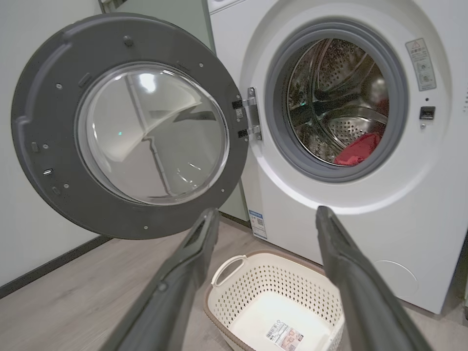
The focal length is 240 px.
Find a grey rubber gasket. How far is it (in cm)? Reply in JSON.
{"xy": [344, 29], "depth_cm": 42.4}
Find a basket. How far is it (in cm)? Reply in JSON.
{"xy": [273, 305], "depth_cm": 63.8}
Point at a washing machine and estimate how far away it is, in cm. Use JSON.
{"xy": [340, 107], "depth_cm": 82.8}
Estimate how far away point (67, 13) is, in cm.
80.9
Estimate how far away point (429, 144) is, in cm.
41.8
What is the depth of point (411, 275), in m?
0.536
